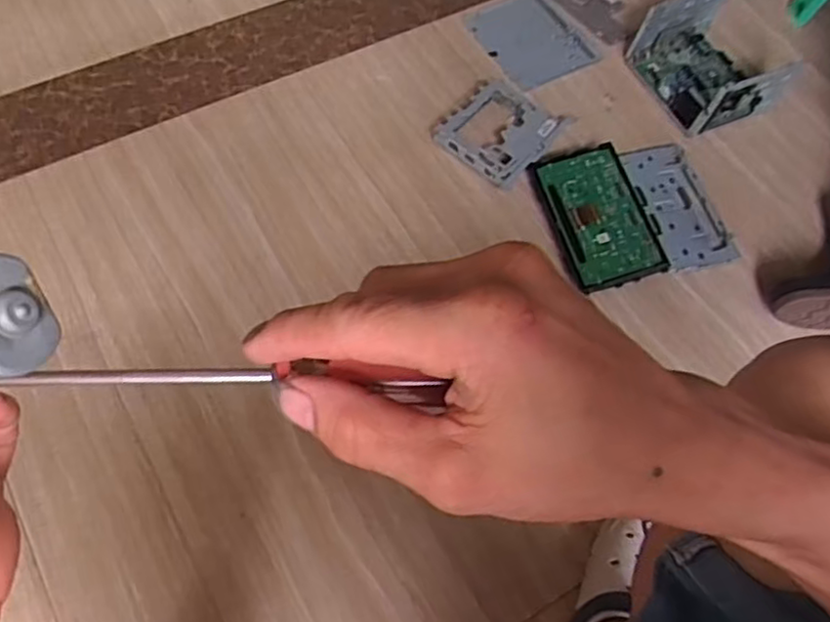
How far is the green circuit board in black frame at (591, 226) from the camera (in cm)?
89.4
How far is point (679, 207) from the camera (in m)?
0.904
